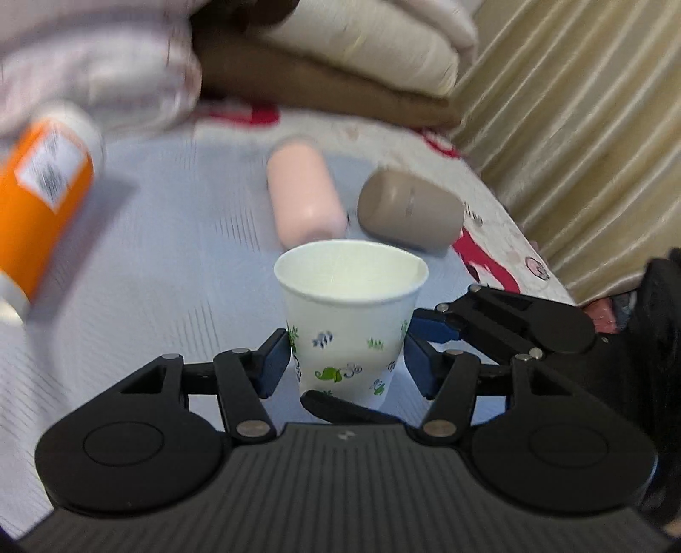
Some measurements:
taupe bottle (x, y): <409, 212>
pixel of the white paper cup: <349, 323>
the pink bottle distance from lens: 0.257 metres
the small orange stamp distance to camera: No small orange stamp visible
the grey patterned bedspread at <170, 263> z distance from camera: 0.215 metres
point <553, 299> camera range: 0.569 metres
